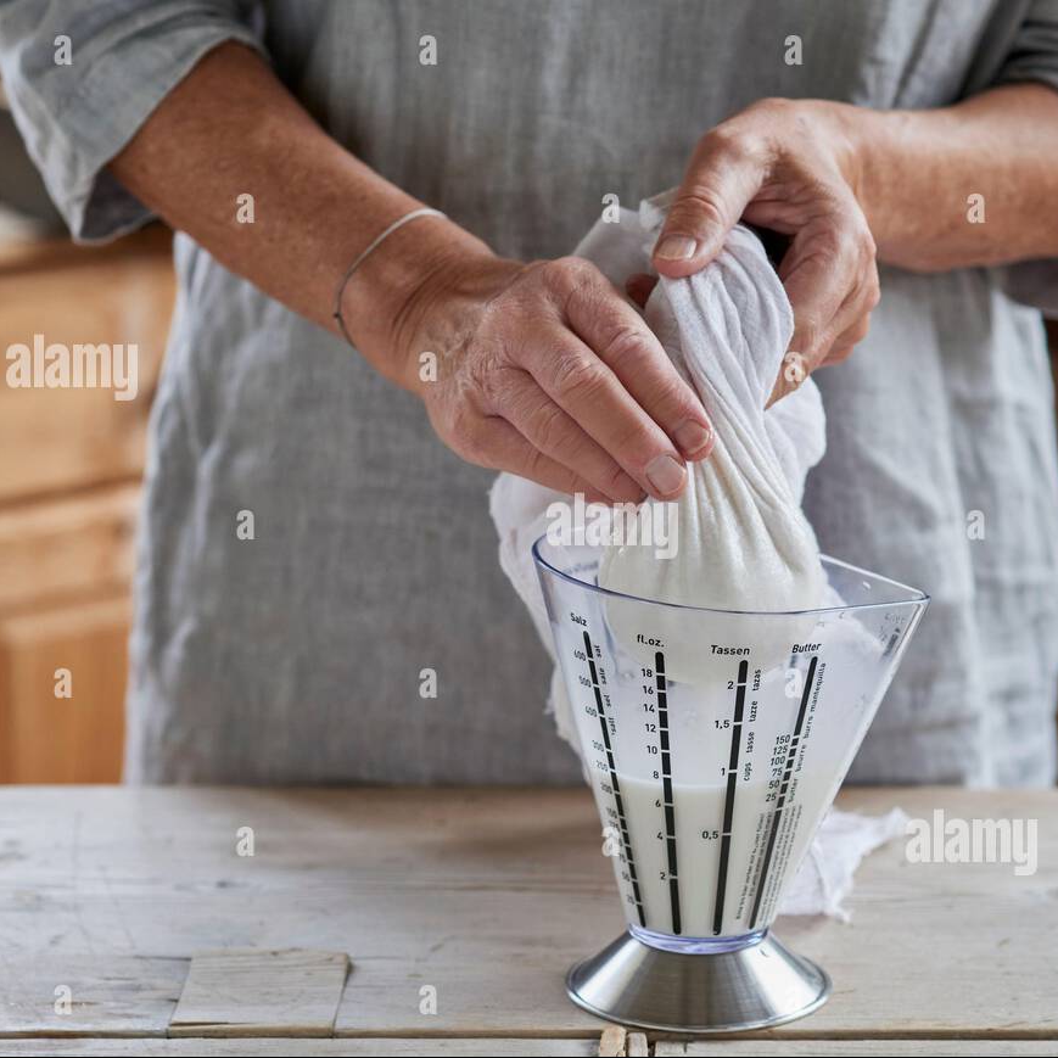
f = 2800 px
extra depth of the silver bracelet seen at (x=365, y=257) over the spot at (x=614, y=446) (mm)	157
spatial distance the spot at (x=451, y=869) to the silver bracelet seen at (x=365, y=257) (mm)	256
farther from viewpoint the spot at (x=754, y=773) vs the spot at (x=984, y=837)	spot at (x=984, y=837)
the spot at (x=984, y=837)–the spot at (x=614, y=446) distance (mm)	307
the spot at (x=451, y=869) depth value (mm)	1165
